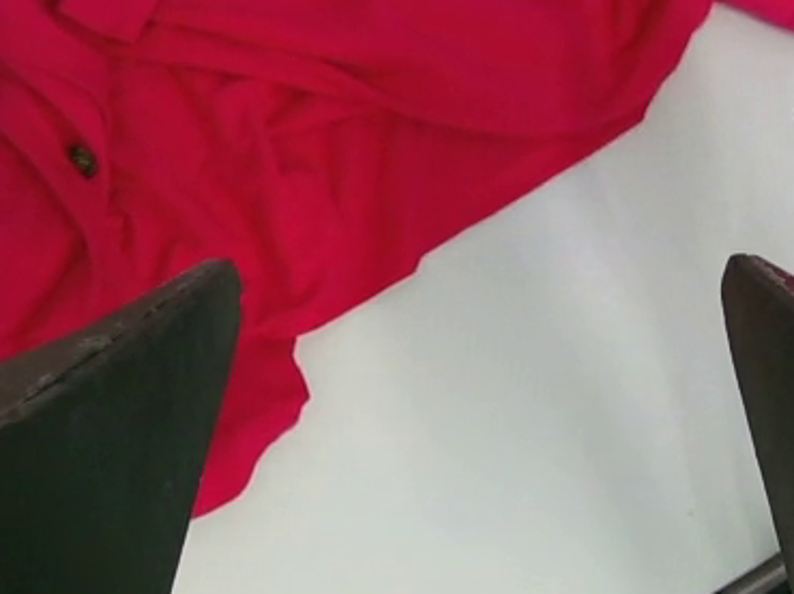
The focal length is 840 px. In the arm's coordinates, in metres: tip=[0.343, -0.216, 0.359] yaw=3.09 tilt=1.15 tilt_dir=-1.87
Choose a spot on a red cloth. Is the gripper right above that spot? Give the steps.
Red cloth: pixel (211, 65)
Where the gripper would land: (173, 326)
Gap right in the image ≈ 0.009 m
Gap up in the image ≈ 0.144 m
Image right, in the arm's axes = (cos(yaw), sin(yaw)) = (cos(3.09), sin(3.09)) = (-0.999, 0.052)
Image up, in the arm's axes = (-sin(yaw), cos(yaw)) = (-0.052, -0.999)
Move = gap right * image right + gap up * image up = 0.009 * (-0.999, 0.052) + 0.144 * (-0.052, -0.999) = (-0.016, -0.143) m
Goal = tip + move = (0.343, -0.216) + (-0.016, -0.143) = (0.327, -0.359) m
Distance to move = sqrt((-0.016)^2 + (-0.143)^2) = 0.144 m
Lined up (within 0.02 m)? 0.144 >= 0.02, so no
